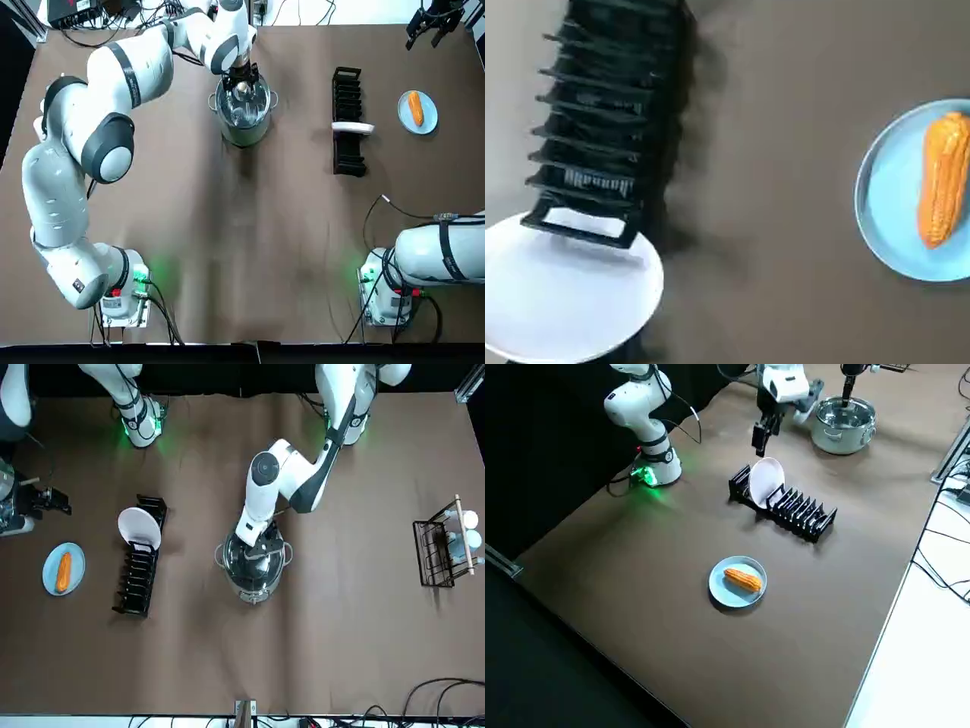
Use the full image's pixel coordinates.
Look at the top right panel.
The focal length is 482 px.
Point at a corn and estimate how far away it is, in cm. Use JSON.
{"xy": [945, 177], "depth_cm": 45.3}
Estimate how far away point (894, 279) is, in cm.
52.4
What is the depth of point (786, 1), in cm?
46.0
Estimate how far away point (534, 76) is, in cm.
48.6
